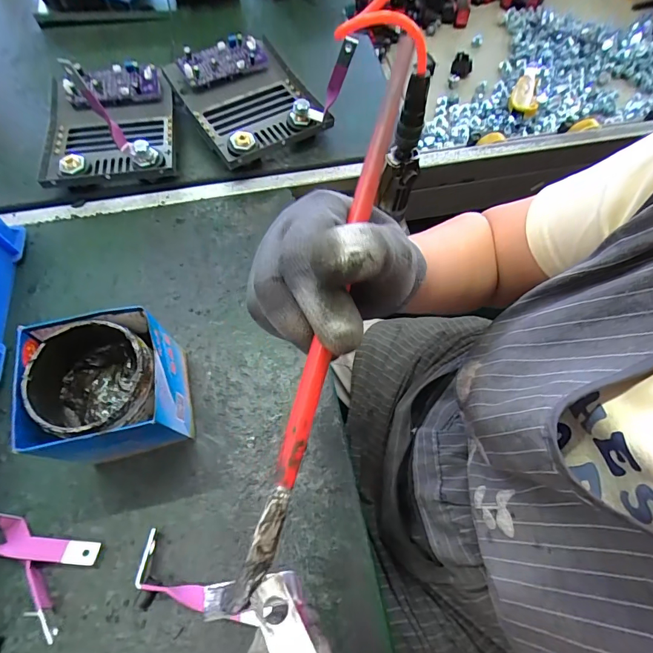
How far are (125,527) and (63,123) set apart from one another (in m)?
0.481

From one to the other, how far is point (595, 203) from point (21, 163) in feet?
2.013

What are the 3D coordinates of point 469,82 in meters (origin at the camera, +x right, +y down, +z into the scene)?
(0.252, -0.431, 0.702)

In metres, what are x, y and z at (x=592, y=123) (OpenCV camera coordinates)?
(0.384, -0.294, 0.575)

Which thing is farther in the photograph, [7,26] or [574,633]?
[7,26]

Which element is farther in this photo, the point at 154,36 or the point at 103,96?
the point at 154,36

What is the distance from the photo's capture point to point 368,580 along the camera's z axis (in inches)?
12.60

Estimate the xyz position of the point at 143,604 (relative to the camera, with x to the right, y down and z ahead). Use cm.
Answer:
(-14.0, 21.3, 30.5)

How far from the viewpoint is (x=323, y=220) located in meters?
0.171

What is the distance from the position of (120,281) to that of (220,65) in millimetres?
309

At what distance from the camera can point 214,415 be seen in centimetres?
37.2

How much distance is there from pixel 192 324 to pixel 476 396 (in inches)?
11.05

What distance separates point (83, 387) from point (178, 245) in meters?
0.194

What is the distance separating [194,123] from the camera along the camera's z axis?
49.8cm

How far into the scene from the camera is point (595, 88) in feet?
2.274

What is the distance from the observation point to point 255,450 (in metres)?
0.359

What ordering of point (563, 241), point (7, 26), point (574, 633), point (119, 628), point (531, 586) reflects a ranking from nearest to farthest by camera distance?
point (574, 633)
point (531, 586)
point (563, 241)
point (119, 628)
point (7, 26)

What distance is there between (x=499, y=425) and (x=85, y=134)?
0.556m

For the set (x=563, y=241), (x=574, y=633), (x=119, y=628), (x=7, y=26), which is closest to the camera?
(x=574, y=633)

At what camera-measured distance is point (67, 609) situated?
307 millimetres

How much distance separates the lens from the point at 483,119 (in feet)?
2.141

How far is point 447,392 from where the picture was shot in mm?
416

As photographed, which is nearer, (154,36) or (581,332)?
(581,332)
